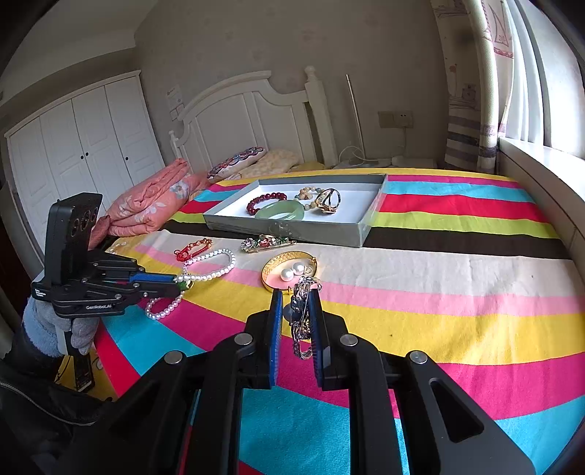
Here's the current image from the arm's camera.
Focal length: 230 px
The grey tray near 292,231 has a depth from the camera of 288 mm.
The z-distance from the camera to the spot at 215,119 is 1407 mm.
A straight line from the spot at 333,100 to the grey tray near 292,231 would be 1053 mm long.
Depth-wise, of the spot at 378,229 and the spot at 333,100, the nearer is the spot at 378,229.
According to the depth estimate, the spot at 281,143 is 1283 mm from the camera.
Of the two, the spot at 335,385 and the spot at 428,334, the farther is the spot at 428,334.
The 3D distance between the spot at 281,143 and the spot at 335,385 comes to 1381 mm.
